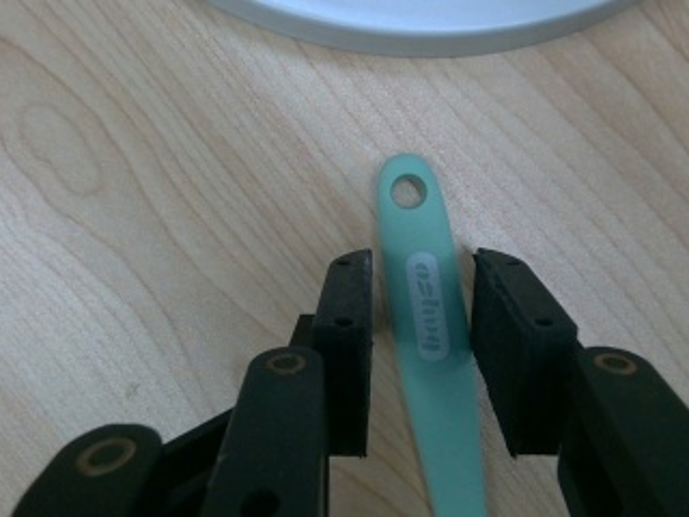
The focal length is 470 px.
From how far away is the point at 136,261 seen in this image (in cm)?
11.6

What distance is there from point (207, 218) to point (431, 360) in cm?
6.2

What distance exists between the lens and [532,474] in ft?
0.37

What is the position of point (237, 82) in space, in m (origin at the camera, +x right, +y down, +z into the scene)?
(-0.025, -0.041, 0.112)

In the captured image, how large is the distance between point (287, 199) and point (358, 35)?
40mm

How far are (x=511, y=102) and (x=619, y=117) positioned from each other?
2.6 centimetres

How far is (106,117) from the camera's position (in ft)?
0.37

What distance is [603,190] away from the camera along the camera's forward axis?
10.8cm

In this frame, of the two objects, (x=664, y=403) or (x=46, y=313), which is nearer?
(x=664, y=403)

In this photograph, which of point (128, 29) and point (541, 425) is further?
point (128, 29)

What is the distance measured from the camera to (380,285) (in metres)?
0.11

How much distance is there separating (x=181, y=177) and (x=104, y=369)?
5.0cm

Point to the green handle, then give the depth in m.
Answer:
(431, 324), 0.092 m

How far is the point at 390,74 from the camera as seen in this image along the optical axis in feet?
0.36

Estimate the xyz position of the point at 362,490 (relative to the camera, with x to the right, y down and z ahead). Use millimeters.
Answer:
(5, 58, 117)

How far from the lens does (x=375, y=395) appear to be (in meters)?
0.11

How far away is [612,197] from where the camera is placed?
108 mm

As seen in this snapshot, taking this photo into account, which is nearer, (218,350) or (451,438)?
(451,438)
